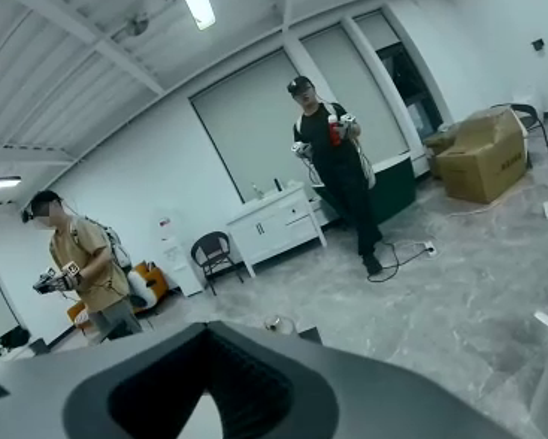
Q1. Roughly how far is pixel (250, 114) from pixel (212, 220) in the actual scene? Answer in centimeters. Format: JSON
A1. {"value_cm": 162}

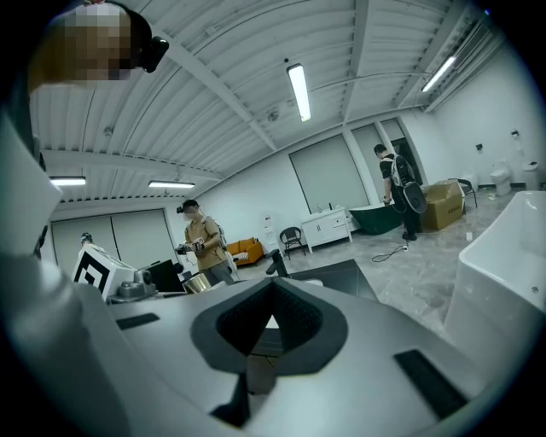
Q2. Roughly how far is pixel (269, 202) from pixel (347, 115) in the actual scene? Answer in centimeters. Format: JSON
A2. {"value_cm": 300}

